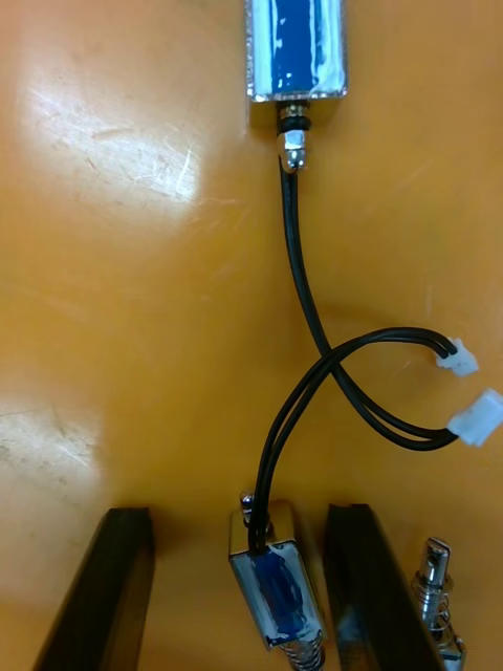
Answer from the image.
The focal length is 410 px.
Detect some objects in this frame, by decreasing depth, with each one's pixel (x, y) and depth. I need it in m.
metal plunger with spring: [432, 585]; 0.097 m
blue silver solenoid: [277, 588]; 0.090 m
blue silver solenoid: [297, 49]; 0.063 m

